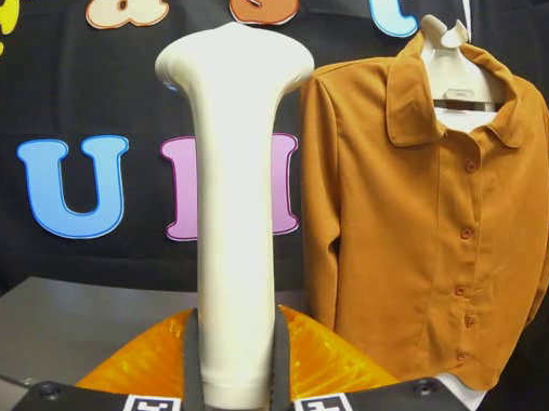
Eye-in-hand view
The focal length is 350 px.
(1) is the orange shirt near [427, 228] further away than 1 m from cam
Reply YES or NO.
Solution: NO
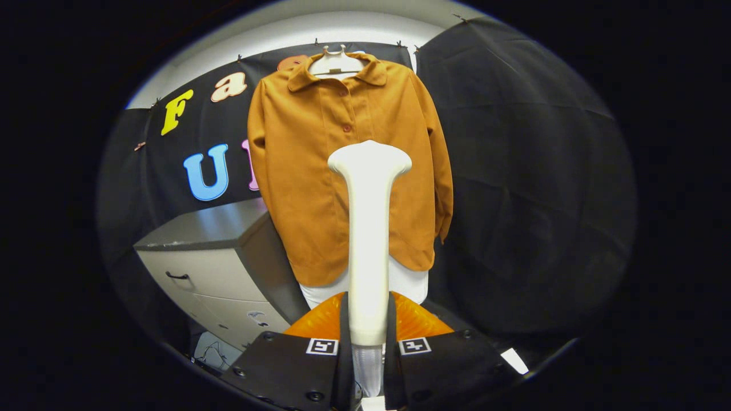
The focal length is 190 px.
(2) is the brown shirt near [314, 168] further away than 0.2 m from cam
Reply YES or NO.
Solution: YES
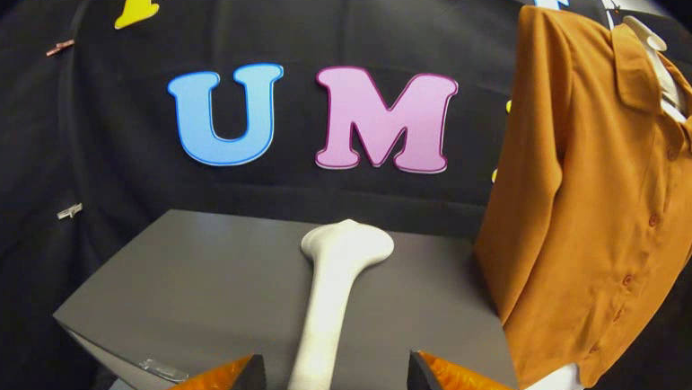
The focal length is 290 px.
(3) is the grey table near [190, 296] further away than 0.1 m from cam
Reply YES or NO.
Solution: YES
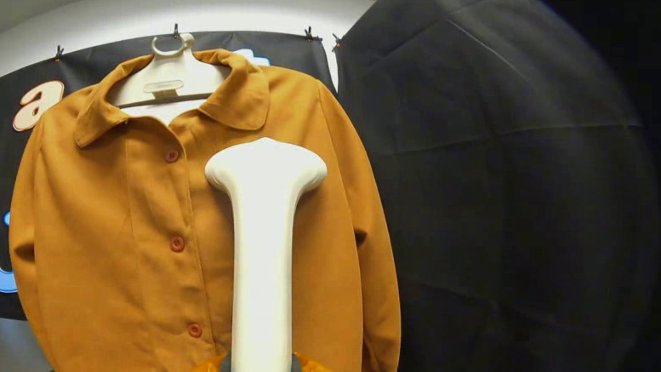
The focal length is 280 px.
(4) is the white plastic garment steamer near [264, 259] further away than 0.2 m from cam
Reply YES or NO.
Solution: NO
